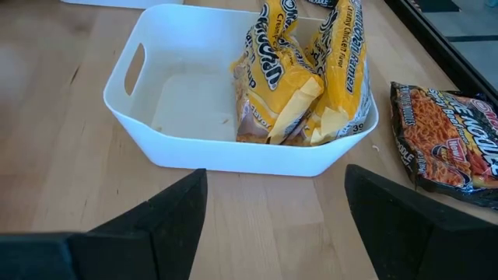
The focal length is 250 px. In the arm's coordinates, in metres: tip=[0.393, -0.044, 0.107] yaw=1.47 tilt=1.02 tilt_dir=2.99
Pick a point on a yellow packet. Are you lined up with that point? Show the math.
Yellow packet: pixel (278, 82)
Going straight down, the gripper lands at: (249, 250)
Gap right in the image ≈ 0.010 m
Gap up in the image ≈ 0.077 m
Image right, in the arm's axes = (cos(yaw), sin(yaw)) = (cos(1.47), sin(1.47)) = (0.101, 0.995)
Image up, in the arm's axes = (-sin(yaw), cos(yaw)) = (-0.995, 0.101)
Move = gap right × image right + gap up × image up = 0.010 × (0.101, 0.995) + 0.077 × (-0.995, 0.101) = (-0.076, 0.018) m
New position = tip + move = (0.393, -0.044) + (-0.076, 0.018) = (0.317, -0.026) m
Distance to move = √((-0.076)² + 0.018²) = 0.078 m
Lined up (within 0.02 m)? 0.078 ≥ 0.02, so no
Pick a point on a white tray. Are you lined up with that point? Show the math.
White tray: pixel (180, 102)
Going straight down, the gripper lands at: (249, 250)
Gap right in the image ≈ -0.076 m
Gap up in the image ≈ 0.145 m
Image right, in the arm's axes = (cos(yaw), sin(yaw)) = (cos(1.47), sin(1.47)) = (0.101, 0.995)
Image up, in the arm's axes = (-sin(yaw), cos(yaw)) = (-0.995, 0.101)
Move = gap right × image right + gap up × image up = -0.076 × (0.101, 0.995) + 0.145 × (-0.995, 0.101) = (-0.152, -0.061) m
New position = tip + move = (0.393, -0.044) + (-0.152, -0.061) = (0.241, -0.105) m
Distance to move = √((-0.152)² + (-0.061)²) = 0.164 m
Lined up (within 0.02 m)? 0.164 ≥ 0.02, so no
